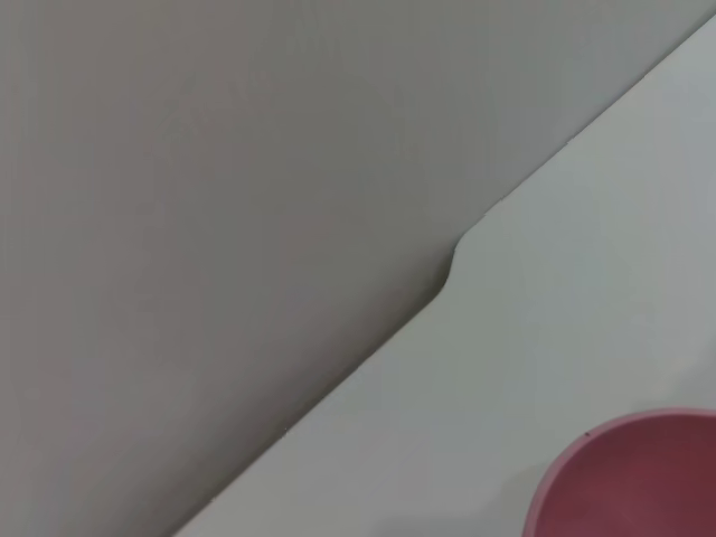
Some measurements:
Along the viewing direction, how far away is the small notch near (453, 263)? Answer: about 45.7 cm
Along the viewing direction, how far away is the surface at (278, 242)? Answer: about 36.4 cm
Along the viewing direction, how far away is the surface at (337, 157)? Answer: about 36.3 cm
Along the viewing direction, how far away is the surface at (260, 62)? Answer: about 30.7 cm
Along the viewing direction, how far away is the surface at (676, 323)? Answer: about 37.8 cm
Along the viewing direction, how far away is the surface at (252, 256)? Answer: about 35.7 cm
